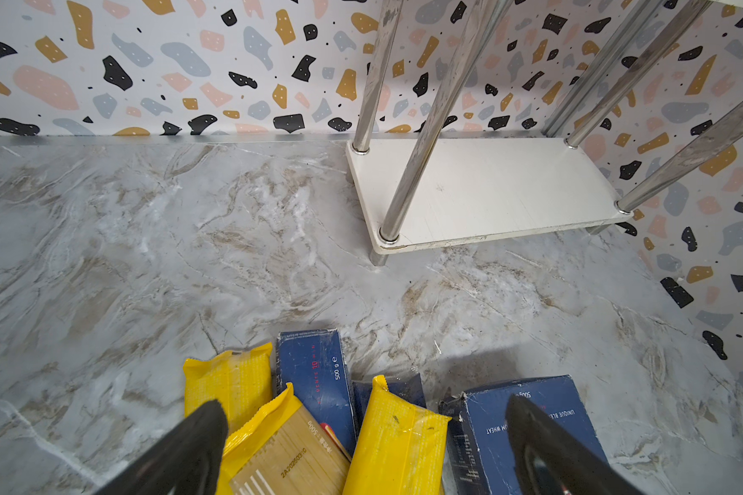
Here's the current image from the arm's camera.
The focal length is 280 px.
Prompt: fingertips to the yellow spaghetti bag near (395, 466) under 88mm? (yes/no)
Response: no

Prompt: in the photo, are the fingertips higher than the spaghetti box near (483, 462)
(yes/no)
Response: Yes.

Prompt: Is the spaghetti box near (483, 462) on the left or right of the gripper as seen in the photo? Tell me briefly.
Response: Confirmed: right.

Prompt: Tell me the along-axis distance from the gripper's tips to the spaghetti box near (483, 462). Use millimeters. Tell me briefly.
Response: Approx. 91mm.

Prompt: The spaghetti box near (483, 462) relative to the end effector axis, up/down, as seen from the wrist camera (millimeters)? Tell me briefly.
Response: Looks like 194mm down.

